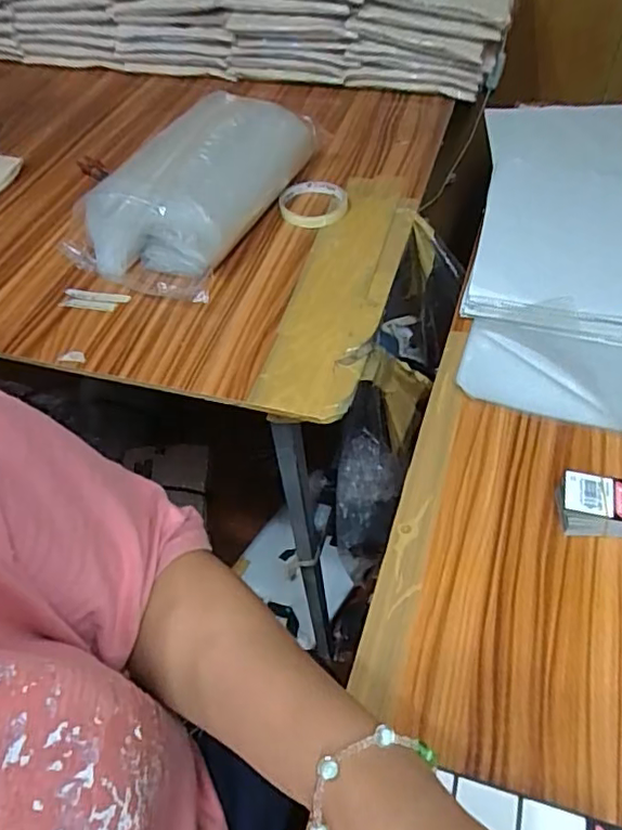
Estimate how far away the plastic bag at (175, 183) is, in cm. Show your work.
Opposite edges: (257, 98), (117, 284)
Real span: about 27.2 cm
Span in the image = sqrt((257 - 117)^2 + (284 - 98)^2) = 233 px
Focal length: about 600 px
Distance from the camera = focal length * real span / span in the image = 600 * 27.2 / 233 = 70.0 cm
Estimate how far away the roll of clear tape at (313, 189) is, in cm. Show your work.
Opposite edges: (278, 205), (348, 205)
Real span: about 8.6 cm
Span in the image = 348 - 278 = 70 px
Distance from the camera = focal length * real span / span in the image = 600 * 8.6 / 70 = 73.7 cm
